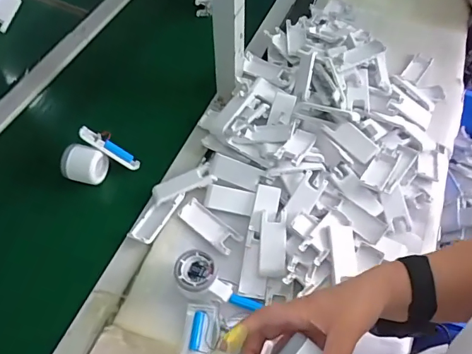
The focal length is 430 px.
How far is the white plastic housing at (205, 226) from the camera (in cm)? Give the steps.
Edge pixels: (179, 209), (230, 252)
Real span ≈ 10.5 cm
Span in pixels = √((230 − 179)² + (252 − 209)²) = 67 px
Distance from the camera = focal length × real span ÷ span in pixels = 430 × 10.5 ÷ 67 = 67.4 cm
